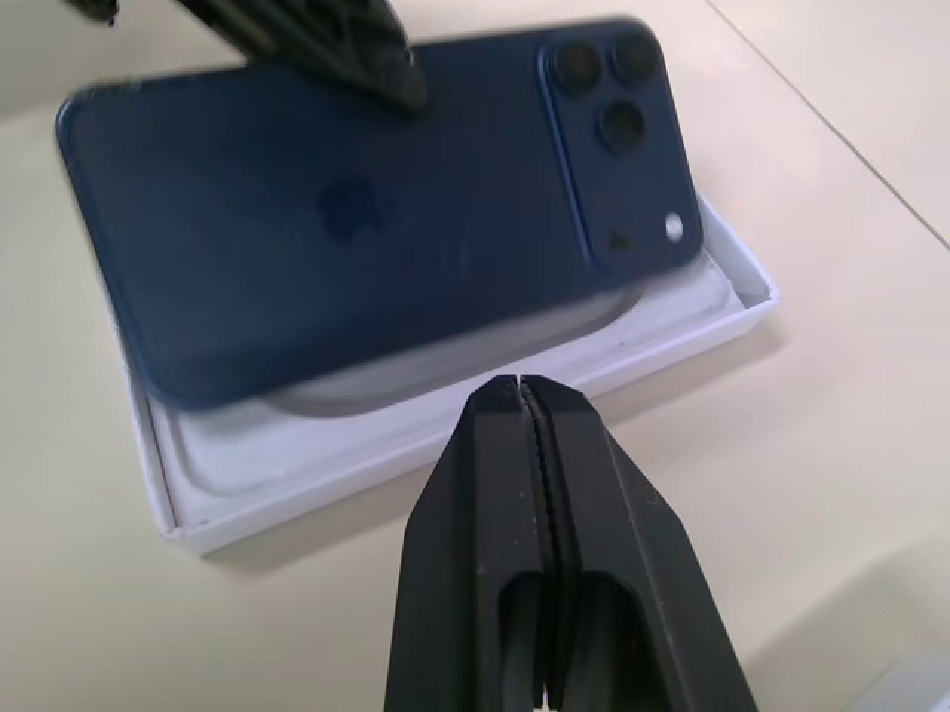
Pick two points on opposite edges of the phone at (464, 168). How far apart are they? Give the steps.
Physical span ≈ 15.4 cm
Edges: (99, 260), (675, 116)
Apparent span = √((675 - 99)² + (260 - 116)²) = 594 px
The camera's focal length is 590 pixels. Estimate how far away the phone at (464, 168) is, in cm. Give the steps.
Depth = focal length × physical span / apparent span = 590 × 15.4 / 594 = 15.3 cm
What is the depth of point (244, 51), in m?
0.135
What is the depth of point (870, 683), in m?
0.143
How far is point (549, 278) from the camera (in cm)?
15.9
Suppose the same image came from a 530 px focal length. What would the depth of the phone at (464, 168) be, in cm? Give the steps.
Depth = focal length × physical span / apparent span = 530 × 15.4 / 594 = 13.7 cm
